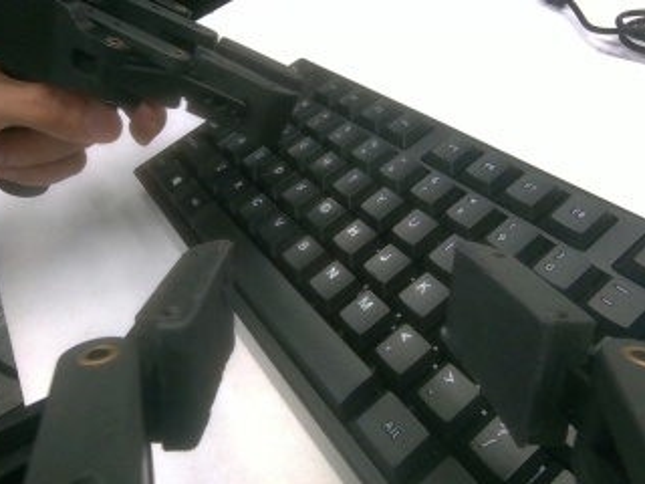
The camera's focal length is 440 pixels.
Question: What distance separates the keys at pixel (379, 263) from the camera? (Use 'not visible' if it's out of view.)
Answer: around 162 mm

